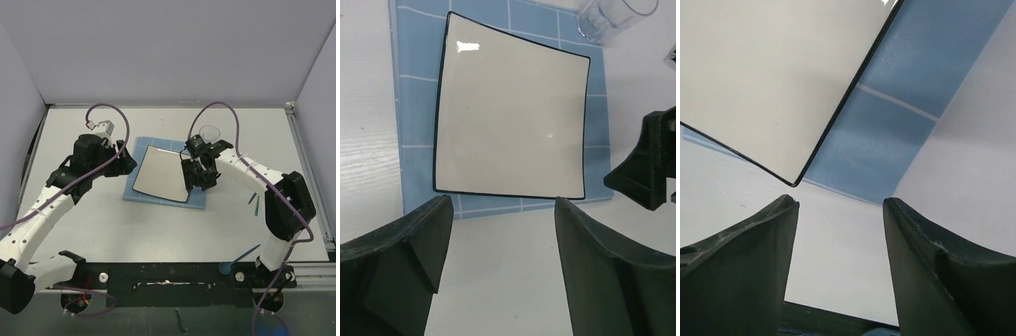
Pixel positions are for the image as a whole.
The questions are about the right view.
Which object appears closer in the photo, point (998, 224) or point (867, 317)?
point (998, 224)

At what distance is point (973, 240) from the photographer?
246mm

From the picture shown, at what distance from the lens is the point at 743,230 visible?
0.298ft

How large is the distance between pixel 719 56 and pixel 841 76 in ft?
0.24

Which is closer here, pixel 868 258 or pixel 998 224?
pixel 998 224

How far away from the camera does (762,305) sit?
90 millimetres

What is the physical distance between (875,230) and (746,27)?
18.5cm

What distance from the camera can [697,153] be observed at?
8.64 inches

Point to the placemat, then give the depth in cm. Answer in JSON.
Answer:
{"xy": [902, 119], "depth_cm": 18.1}

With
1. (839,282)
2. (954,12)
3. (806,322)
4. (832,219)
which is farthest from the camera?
(806,322)

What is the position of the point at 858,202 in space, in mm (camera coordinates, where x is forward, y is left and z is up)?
(233, -9, -29)

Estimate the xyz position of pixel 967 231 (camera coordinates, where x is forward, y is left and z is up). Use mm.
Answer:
(240, -104, -55)

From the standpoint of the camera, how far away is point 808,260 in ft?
0.93

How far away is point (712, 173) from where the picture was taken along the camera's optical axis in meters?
0.23

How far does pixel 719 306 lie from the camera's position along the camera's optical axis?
0.203 ft

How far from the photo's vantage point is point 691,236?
27.9cm

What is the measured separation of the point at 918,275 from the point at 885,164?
0.399ft

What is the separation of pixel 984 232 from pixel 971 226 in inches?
0.55
